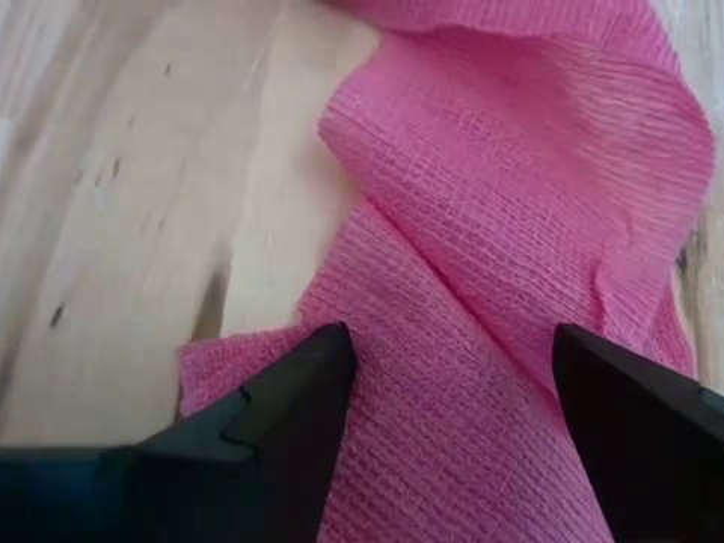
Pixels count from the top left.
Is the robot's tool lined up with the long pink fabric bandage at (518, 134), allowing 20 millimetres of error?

no

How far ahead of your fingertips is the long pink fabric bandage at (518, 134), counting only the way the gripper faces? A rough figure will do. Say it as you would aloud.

thirty-one millimetres

